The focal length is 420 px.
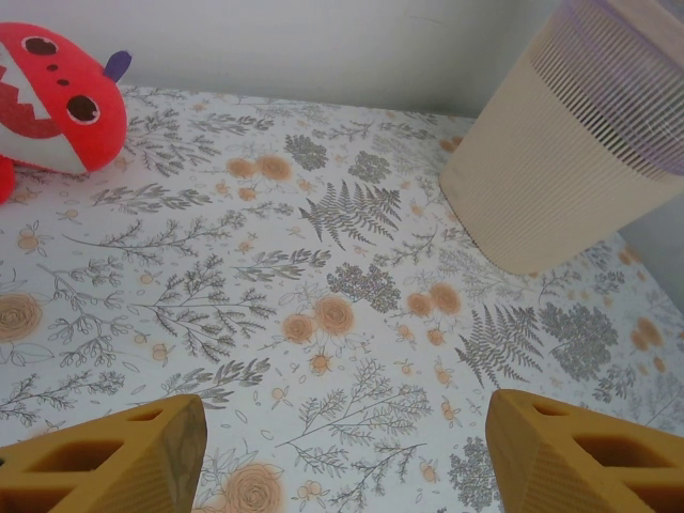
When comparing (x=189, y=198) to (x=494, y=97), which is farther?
(x=494, y=97)

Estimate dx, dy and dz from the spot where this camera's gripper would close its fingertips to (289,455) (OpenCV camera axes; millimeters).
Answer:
(-40, 121, 234)

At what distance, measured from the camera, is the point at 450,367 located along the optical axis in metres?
0.436

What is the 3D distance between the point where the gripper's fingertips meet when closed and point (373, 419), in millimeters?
300

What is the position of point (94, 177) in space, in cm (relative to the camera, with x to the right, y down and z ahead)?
(-23.0, -7.4, 39.5)

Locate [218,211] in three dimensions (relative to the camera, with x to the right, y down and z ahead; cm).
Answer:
(-12.1, -4.7, 43.0)

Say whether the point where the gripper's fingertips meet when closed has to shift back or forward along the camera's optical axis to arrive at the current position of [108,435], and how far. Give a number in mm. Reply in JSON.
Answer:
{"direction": "back", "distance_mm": 21}

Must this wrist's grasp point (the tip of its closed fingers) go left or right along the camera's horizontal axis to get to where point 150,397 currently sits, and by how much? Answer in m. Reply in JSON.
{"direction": "left", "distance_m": 0.142}

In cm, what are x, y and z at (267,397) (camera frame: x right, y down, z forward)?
(-5.7, 11.6, 34.6)

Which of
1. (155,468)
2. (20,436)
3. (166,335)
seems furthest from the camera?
(166,335)

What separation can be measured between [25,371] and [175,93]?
1.140 feet

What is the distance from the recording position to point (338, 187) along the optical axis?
0.521 m

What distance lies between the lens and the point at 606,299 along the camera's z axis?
62.0 cm

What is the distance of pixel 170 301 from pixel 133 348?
4.9 cm

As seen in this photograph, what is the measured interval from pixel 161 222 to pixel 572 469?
0.397 metres

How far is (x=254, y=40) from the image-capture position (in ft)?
1.755

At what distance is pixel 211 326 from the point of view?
36.0 cm

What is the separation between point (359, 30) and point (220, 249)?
14.88 inches

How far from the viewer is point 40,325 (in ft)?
1.013

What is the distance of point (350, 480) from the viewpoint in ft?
1.098

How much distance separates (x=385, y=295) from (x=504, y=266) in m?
0.193

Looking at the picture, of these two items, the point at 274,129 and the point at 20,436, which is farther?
the point at 274,129

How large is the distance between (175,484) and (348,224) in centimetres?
42.3

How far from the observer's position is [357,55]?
2.003ft

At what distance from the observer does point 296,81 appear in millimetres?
612

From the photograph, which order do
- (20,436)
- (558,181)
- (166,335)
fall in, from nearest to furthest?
(20,436)
(166,335)
(558,181)

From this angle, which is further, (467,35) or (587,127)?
(467,35)
